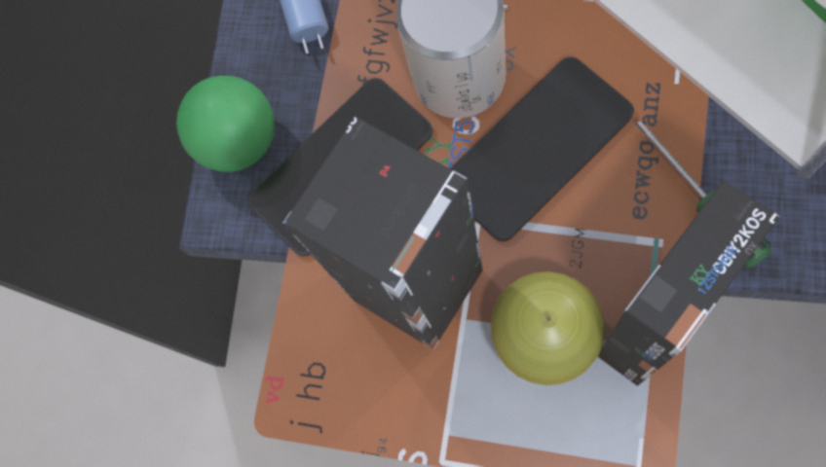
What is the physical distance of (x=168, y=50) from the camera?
124.5 cm

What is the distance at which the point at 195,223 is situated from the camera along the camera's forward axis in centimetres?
71.0

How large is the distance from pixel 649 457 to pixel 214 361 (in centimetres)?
102.5

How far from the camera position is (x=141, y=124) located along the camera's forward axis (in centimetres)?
117.9

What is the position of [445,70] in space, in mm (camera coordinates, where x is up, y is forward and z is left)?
(113, 622, -23)

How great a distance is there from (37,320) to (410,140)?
1.184 m

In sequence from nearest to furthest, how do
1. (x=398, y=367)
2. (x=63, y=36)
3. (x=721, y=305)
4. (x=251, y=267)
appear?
(x=398, y=367) < (x=63, y=36) < (x=721, y=305) < (x=251, y=267)

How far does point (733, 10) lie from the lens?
0.698 m

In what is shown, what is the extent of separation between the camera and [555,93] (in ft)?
2.279

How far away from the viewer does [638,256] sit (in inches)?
26.06

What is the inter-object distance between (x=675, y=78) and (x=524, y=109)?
0.120 m

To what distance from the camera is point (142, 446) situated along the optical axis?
1553 mm

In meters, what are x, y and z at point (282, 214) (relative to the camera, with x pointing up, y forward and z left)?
(0.015, 0.694, 0.101)

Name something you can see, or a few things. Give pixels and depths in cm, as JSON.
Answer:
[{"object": "ball", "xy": [225, 124], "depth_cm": 65.3}]

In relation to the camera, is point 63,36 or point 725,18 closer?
point 725,18

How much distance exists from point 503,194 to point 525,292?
10.6 centimetres

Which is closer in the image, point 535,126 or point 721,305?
point 535,126

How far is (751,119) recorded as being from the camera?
0.673 metres
